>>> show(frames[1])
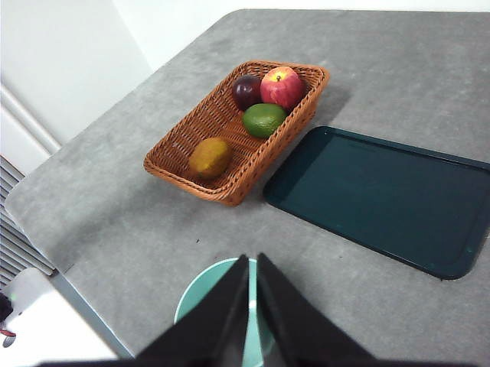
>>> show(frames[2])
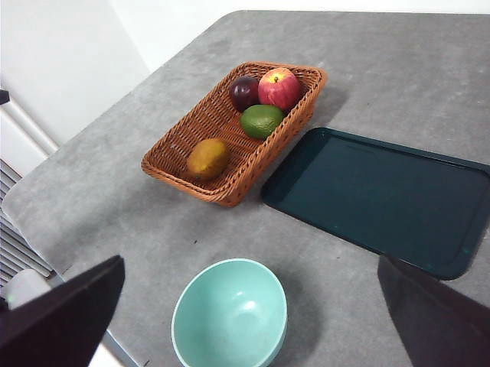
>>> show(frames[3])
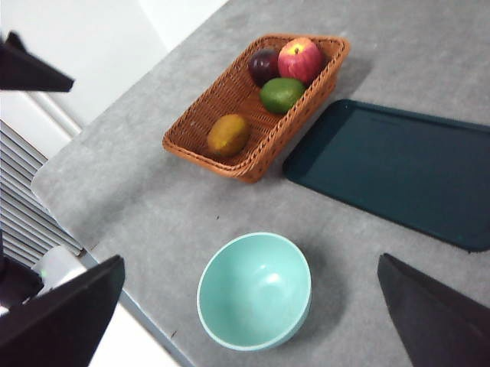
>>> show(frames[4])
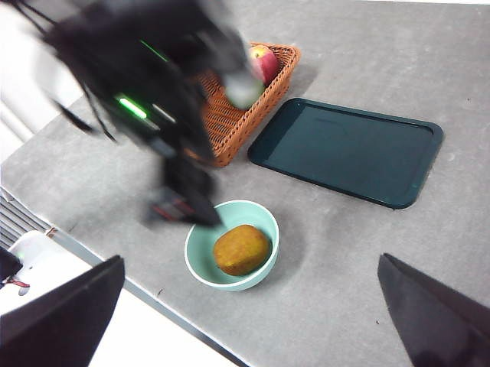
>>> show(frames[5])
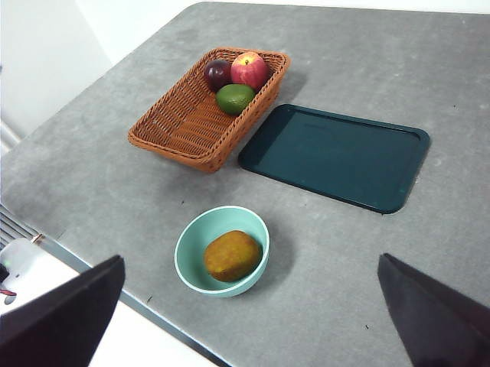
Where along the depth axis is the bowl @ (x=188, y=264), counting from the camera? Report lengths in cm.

Depth: 43.9 centimeters.

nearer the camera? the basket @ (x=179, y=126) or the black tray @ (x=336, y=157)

The black tray, I think.

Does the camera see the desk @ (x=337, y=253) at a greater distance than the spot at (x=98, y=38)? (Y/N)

N.

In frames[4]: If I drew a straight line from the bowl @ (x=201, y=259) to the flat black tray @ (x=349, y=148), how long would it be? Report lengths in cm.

Straight line: 27.8 centimeters.

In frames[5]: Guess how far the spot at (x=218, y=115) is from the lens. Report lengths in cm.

Estimated at 65.7 centimeters.

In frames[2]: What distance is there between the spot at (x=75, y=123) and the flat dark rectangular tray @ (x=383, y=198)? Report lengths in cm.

Best guess: 136.7 centimeters.

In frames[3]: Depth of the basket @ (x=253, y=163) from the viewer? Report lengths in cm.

Close to 44.1 centimeters.

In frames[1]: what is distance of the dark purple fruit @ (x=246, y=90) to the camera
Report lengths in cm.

About 57.3 centimeters.

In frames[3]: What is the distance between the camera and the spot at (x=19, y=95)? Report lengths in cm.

Depth: 124.5 centimeters.

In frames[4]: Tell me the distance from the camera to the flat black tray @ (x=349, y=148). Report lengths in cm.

I'd estimate 53.3 centimeters.

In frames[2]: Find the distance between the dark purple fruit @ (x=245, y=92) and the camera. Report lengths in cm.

Estimated at 57.4 centimeters.

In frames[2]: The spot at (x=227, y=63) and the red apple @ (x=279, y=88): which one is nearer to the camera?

That's the red apple @ (x=279, y=88).

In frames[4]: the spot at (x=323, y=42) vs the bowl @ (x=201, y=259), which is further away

The spot at (x=323, y=42), by depth.

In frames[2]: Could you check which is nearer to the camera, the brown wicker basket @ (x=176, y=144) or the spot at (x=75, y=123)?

The brown wicker basket @ (x=176, y=144) is closer.

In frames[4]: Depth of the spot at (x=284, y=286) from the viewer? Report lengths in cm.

42.8 centimeters from the camera.

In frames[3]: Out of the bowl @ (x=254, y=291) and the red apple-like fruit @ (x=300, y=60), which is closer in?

The bowl.

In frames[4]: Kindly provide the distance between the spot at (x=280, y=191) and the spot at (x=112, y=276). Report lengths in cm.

My estimate is 41.7 centimeters.

